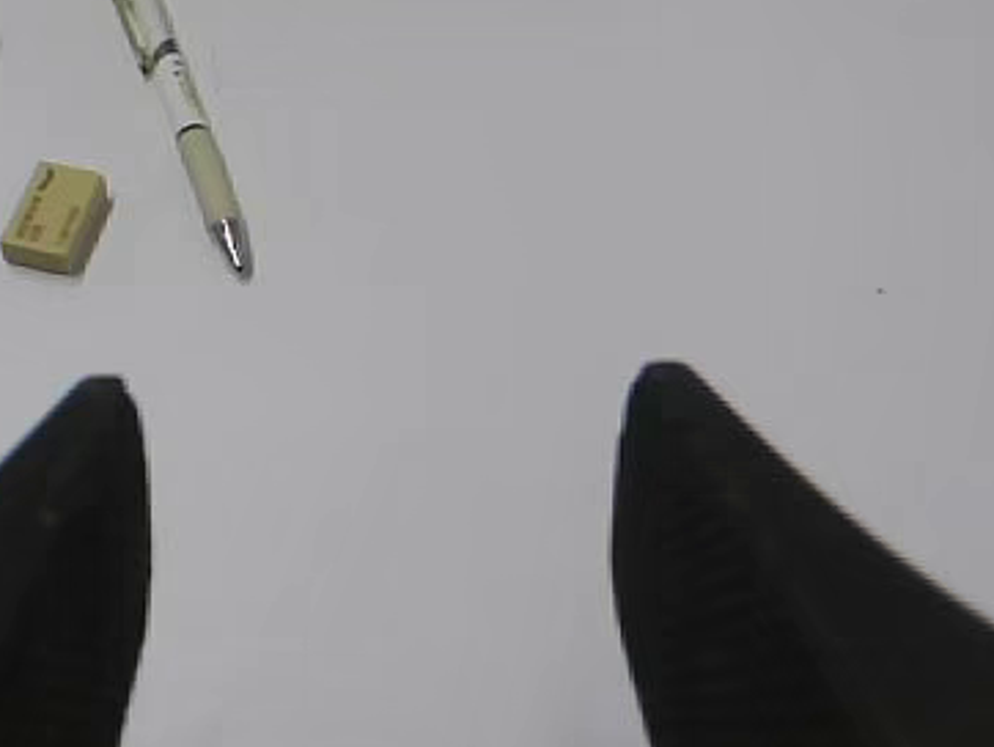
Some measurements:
sideways alignment to the eraser at (53, 234)	left: 0.09 metres
the eraser at (53, 234) approach depth from the fingertips	0.26 metres
the pen at (138, 1) offset from gripper (L/R)	left: 0.08 metres
